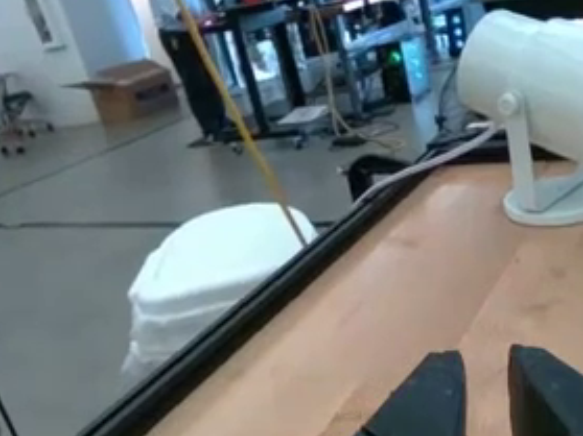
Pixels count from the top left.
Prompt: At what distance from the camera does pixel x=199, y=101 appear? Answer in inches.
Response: 211.6 in or so.

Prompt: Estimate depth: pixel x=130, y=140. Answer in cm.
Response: 581.7 cm or so.

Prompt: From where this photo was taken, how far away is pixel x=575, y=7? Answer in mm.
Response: Approximately 1155 mm.

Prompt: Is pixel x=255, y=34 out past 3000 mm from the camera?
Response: yes

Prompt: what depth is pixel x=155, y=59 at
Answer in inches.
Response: I'd estimate 255.3 in.

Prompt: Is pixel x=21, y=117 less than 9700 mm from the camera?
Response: yes

